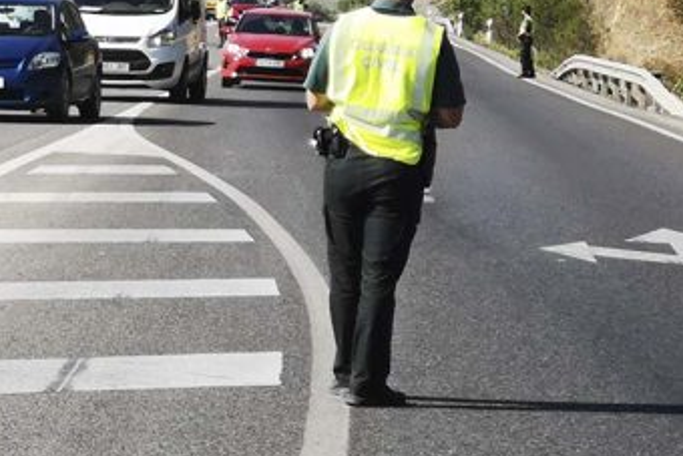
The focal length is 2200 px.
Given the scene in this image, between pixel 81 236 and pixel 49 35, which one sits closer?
pixel 81 236

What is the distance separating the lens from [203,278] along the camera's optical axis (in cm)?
1209

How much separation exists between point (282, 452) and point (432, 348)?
8.35 feet

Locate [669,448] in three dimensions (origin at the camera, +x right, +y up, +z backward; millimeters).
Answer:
(1156, -778, -7905)

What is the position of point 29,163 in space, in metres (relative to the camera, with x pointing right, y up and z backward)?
(-2.87, 0.59, -20.08)

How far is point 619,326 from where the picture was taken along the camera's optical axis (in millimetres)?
10971

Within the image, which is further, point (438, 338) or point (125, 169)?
point (125, 169)

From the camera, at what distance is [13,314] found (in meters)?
10.6

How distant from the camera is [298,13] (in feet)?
131

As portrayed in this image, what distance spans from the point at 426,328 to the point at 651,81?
987 inches

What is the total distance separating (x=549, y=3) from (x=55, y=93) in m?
35.9

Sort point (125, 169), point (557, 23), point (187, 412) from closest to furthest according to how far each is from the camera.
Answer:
point (187, 412) → point (125, 169) → point (557, 23)

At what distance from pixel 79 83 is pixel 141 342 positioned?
17061 millimetres

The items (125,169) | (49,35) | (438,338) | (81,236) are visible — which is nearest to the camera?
(438,338)

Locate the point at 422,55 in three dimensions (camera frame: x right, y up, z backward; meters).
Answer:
(0.31, 0.67, -8.49)

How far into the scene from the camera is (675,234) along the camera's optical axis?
51.4 feet

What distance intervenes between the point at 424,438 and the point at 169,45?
2346 centimetres

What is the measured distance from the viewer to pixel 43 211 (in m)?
15.7

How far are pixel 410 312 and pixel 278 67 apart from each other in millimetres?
27168

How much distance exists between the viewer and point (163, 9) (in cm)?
3151

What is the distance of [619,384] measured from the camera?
9231mm

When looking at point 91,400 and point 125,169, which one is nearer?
point 91,400

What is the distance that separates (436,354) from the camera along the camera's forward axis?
32.3 ft
